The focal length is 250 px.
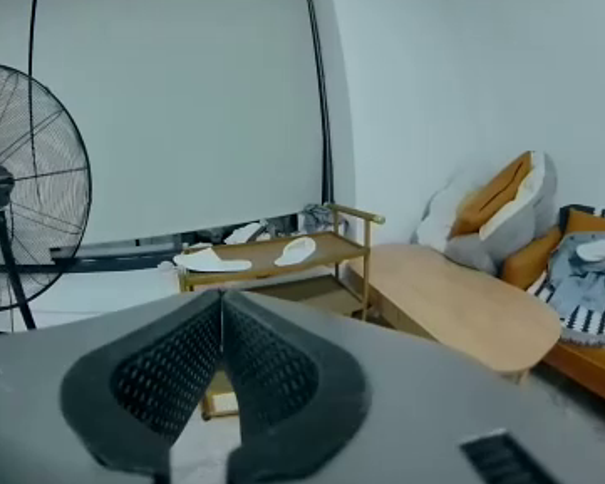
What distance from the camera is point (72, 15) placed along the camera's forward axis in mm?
596

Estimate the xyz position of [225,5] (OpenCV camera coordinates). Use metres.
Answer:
(-0.341, -1.261, 0.937)

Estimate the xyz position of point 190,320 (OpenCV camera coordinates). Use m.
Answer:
(-0.038, 0.030, 0.086)

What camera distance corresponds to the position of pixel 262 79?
1180mm

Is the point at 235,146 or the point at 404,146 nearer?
the point at 235,146

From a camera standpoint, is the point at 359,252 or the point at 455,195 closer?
the point at 359,252

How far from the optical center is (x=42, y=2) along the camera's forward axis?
1.526ft

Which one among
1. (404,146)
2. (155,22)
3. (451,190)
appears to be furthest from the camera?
(451,190)

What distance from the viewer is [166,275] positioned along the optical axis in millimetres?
1181

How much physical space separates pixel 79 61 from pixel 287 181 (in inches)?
53.94

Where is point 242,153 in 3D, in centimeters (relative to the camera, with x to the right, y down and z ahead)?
(-31.4, -47.5, 128.3)

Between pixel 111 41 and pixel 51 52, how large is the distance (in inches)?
14.46

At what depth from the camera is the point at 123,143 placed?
987 mm

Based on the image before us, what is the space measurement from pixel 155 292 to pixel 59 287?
609 millimetres

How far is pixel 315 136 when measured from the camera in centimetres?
144.0

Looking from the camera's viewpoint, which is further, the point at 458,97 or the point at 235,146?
the point at 458,97

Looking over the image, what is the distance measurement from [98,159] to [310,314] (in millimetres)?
1399

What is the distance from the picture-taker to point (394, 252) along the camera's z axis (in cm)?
143.0

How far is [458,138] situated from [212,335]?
6.467ft

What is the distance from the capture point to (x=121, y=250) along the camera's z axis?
1.392 m

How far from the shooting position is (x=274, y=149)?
4.452ft

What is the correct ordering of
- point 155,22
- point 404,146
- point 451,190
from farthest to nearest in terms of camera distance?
1. point 451,190
2. point 404,146
3. point 155,22

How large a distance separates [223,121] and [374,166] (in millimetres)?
849
